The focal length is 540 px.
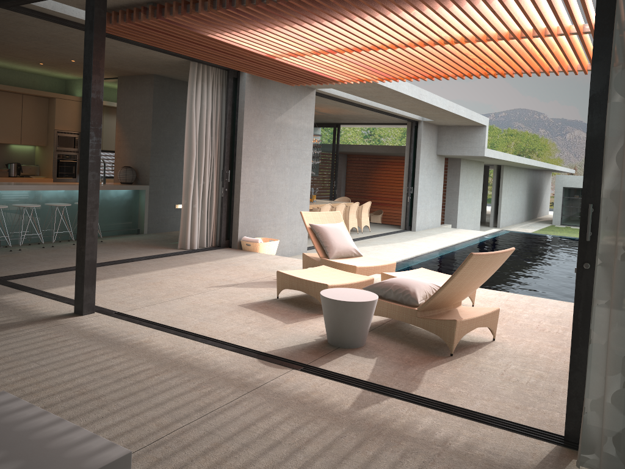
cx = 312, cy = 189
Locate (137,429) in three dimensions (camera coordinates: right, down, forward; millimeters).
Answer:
(-893, 1227, 2755)

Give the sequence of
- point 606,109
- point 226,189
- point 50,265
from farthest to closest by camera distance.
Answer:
1. point 226,189
2. point 50,265
3. point 606,109

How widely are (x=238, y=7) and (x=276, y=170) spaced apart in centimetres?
509

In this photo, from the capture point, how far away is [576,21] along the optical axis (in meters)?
4.63

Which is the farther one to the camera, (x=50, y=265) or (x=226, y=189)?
(x=226, y=189)

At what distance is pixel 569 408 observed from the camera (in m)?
2.87

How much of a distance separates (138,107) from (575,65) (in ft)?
24.3

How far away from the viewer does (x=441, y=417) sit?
10.1 feet

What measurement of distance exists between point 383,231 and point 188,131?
8.26m

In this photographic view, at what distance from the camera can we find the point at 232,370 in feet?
11.9

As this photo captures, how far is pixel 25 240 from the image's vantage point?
27.0ft

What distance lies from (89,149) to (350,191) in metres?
17.9

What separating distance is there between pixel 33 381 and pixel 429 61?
543 cm

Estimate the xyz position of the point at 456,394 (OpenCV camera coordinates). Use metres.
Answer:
(0.92, 1.32, 3.46)

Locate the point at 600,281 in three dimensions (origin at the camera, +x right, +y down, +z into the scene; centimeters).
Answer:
(136, 44, 255)

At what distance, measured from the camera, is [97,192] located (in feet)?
15.4

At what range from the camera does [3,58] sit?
29.9ft

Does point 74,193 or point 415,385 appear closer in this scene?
point 415,385

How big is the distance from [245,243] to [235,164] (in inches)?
51.7

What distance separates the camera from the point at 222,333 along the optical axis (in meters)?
4.45

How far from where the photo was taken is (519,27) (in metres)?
4.90

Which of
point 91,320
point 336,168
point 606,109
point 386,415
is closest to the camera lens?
point 606,109

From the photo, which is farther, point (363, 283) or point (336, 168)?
point (336, 168)
